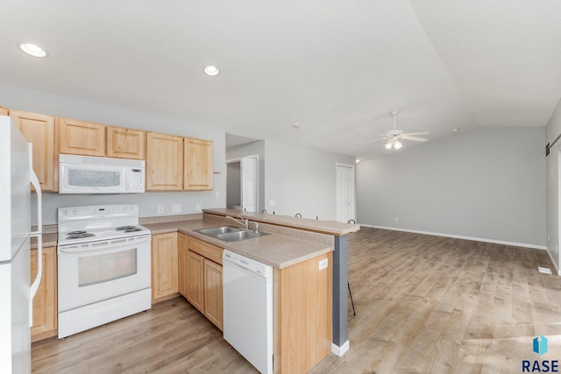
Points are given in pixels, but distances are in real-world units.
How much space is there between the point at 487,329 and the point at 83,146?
15.1ft

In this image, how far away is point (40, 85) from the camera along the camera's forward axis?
8.20 ft

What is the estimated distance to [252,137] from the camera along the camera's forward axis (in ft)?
15.8

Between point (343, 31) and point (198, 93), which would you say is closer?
point (343, 31)

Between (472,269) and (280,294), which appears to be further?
(472,269)

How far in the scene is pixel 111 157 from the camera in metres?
2.66

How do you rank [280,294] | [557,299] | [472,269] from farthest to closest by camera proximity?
1. [472,269]
2. [557,299]
3. [280,294]

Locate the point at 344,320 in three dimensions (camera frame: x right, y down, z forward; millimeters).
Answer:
(548, 1150, 2021)

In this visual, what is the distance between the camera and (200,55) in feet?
7.38

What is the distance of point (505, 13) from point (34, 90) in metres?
4.67

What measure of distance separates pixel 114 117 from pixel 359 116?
12.7ft

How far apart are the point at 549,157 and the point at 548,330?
4.19 metres

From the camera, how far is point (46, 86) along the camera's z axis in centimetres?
252

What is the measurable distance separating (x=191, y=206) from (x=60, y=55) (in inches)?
90.8

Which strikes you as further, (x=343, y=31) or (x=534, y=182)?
(x=534, y=182)

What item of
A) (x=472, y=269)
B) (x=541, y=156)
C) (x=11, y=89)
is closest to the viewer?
(x=11, y=89)

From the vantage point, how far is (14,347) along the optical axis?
1033 millimetres

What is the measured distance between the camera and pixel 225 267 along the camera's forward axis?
6.64 feet

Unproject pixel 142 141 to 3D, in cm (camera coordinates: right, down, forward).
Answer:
(-170, -56, 289)

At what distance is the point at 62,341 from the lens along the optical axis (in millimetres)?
2178

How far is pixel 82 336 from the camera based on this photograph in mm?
2238

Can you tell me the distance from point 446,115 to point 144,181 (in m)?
5.70

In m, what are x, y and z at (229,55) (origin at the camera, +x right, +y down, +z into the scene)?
(-0.50, -1.29, 2.30)
